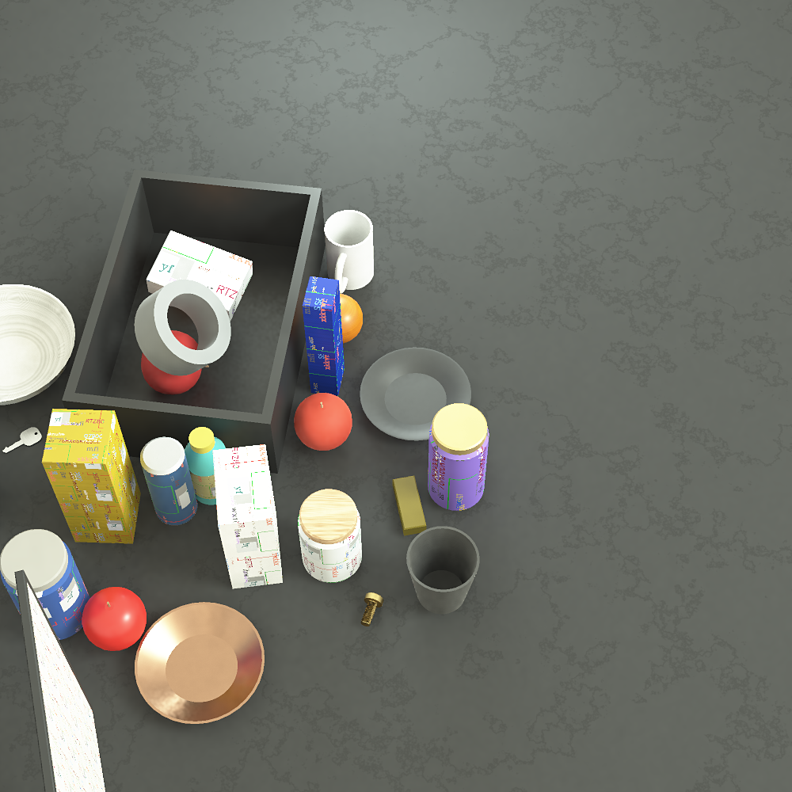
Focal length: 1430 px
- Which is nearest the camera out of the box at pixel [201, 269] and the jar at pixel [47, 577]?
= jar
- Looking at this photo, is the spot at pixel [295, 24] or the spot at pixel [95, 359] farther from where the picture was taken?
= spot at pixel [295, 24]
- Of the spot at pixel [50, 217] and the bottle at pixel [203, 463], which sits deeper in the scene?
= spot at pixel [50, 217]
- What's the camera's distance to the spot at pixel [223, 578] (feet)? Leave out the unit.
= 5.8
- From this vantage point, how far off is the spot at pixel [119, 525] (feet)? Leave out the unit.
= 5.7
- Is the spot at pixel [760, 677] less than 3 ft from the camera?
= no
